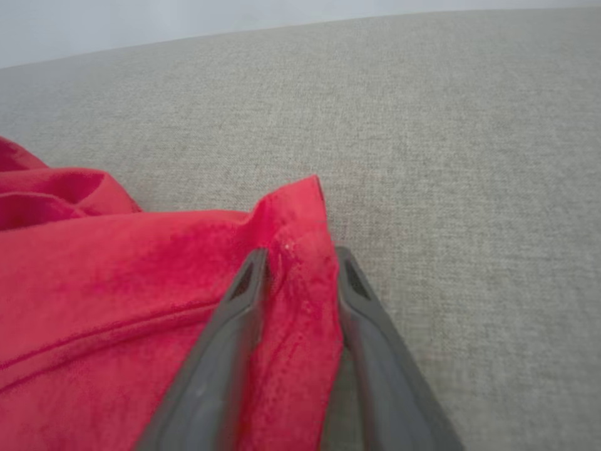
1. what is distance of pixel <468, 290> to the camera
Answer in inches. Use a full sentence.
The camera is separated from pixel <468, 290> by 3.5 in.
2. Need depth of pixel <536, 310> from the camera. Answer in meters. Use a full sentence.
From where the picture was taken, pixel <536, 310> is about 0.081 m away.
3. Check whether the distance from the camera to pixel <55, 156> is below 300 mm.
yep
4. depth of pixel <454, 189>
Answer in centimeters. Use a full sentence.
The distance between the lens and pixel <454, 189> is 11.1 cm.
